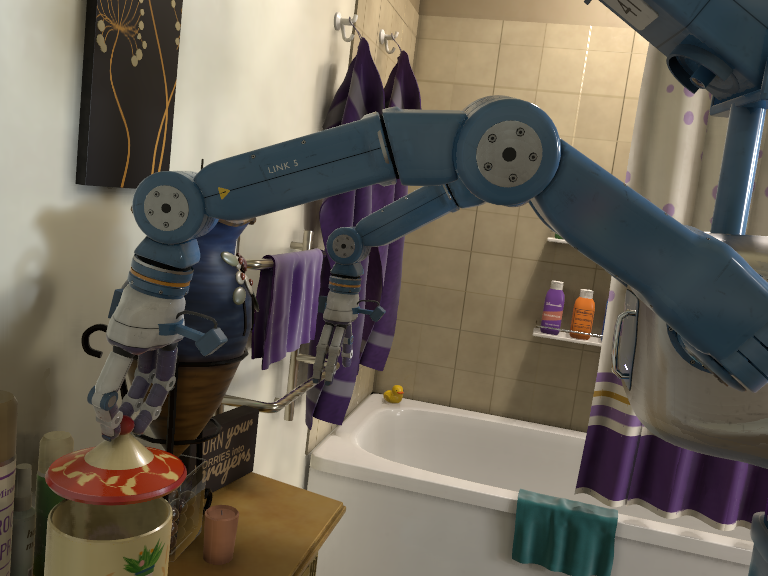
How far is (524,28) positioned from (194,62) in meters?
1.675

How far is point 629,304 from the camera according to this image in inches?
38.43

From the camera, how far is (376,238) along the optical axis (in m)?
1.231

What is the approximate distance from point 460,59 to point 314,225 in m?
1.101

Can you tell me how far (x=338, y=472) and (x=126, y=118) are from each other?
132.5cm

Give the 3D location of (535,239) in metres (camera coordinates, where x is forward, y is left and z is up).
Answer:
(2.528, -0.558, 0.179)

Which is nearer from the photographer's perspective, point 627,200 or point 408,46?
point 627,200

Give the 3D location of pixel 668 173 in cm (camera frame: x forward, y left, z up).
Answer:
(169.6, -70.3, 28.3)

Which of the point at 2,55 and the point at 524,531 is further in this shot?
the point at 524,531

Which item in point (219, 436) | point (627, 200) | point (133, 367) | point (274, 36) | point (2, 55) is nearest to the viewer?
point (627, 200)

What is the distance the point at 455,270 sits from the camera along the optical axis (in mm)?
2610

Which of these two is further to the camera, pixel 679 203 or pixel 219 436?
pixel 679 203

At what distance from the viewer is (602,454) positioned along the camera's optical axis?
72.32 inches

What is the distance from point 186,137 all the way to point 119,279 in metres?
0.270

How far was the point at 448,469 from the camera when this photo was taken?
2590 millimetres

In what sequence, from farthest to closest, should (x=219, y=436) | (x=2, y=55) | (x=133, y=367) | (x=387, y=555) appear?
(x=387, y=555) → (x=219, y=436) → (x=133, y=367) → (x=2, y=55)

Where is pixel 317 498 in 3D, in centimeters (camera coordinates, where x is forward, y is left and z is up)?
(115.9, 11.2, -35.5)

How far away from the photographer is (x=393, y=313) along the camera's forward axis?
2.164 m

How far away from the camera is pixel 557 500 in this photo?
6.179ft

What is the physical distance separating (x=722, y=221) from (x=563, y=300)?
5.090 ft

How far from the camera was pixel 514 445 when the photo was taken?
2547 millimetres

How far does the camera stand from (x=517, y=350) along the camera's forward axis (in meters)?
2.584

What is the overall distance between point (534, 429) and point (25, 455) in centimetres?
197.2
